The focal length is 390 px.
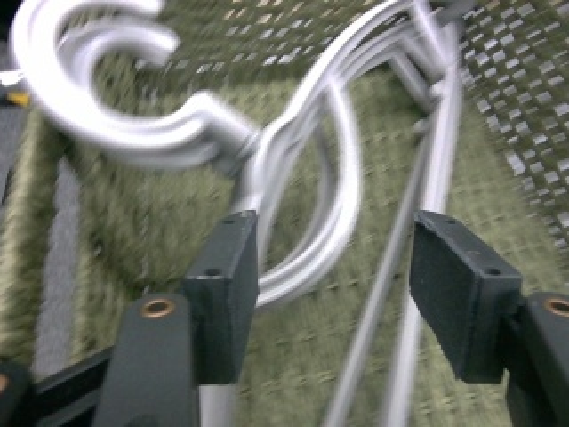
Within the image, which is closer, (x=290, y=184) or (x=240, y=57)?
(x=290, y=184)

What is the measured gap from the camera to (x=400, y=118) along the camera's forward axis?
0.914 ft

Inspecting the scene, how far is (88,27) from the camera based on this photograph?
0.148 meters

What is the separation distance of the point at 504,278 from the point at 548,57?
0.684 feet

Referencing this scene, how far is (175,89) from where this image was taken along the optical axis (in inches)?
11.47

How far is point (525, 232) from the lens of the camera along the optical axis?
232 millimetres

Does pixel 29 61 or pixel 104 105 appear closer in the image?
pixel 29 61

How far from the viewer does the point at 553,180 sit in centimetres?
22.2

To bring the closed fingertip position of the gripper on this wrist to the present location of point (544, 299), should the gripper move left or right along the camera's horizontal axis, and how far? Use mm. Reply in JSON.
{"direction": "right", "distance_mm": 30}

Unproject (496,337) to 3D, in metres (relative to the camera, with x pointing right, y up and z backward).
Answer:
(0.041, -0.024, -0.071)

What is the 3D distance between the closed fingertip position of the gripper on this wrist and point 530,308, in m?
0.057

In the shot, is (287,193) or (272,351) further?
(287,193)

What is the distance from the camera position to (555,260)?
0.223m

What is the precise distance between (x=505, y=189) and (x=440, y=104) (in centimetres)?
7.3

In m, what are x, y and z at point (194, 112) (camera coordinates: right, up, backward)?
(-0.031, 0.035, -0.138)

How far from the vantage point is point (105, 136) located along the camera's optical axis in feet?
0.430

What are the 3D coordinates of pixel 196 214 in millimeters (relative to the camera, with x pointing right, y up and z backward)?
(-54, -1, -243)

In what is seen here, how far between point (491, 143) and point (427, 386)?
0.174 metres

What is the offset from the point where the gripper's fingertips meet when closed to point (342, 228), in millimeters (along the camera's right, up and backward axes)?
(10, 1, -57)

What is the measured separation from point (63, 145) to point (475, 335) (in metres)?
0.143

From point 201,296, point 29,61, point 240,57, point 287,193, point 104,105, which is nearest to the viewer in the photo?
point 201,296

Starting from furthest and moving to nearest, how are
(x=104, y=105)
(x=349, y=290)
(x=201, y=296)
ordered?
(x=349, y=290), (x=104, y=105), (x=201, y=296)

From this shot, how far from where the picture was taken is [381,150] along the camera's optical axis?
265 millimetres

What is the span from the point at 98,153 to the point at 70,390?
130 millimetres

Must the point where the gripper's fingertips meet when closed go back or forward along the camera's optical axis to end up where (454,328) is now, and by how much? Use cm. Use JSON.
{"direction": "back", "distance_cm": 3.5}

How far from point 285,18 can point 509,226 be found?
20.7cm

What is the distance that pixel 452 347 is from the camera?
0.079 m
